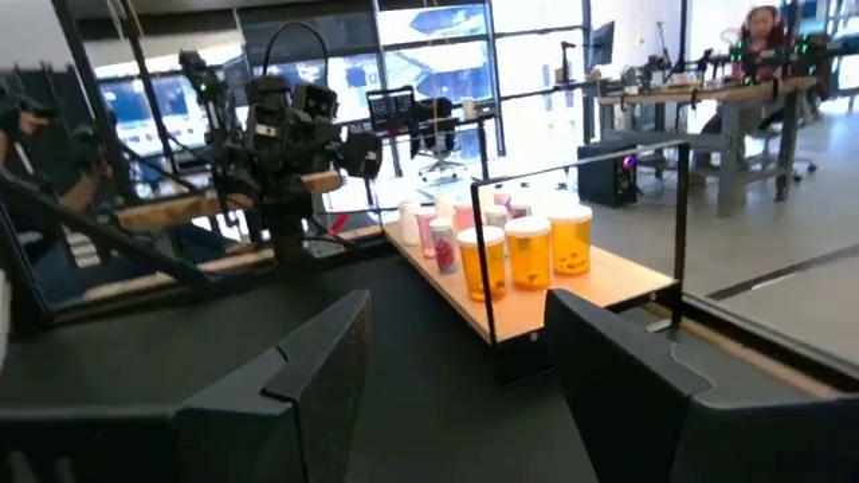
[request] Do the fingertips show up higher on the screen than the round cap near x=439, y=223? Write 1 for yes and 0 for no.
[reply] 0.
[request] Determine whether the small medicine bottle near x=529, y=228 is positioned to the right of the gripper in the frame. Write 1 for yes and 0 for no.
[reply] 1
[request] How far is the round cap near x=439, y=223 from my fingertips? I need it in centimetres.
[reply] 44.1 cm away.
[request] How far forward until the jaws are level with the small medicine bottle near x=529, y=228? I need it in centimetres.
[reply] I'd say 30.9 cm.
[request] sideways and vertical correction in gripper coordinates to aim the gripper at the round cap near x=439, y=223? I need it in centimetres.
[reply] The in-plane displacement from the gripper axis to the round cap near x=439, y=223 amounts to 0.3 cm to the right and 12.1 cm down.
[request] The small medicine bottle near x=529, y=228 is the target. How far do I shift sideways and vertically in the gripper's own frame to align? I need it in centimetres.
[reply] Move 8.9 cm to the right and 8.7 cm down.
